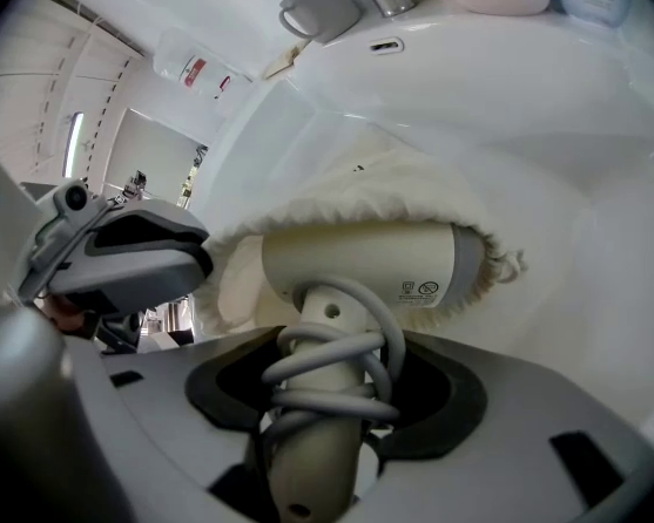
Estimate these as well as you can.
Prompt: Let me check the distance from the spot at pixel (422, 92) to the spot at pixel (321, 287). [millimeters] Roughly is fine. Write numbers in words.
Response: two hundred forty-five millimetres

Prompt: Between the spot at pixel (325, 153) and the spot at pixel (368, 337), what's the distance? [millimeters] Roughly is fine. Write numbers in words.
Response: three hundred forty millimetres

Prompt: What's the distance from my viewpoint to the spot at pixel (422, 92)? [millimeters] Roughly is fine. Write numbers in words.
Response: one hundred thirty-nine millimetres

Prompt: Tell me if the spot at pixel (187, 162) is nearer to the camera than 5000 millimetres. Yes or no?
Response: yes

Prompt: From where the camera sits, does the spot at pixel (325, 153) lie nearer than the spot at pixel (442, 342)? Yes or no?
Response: no

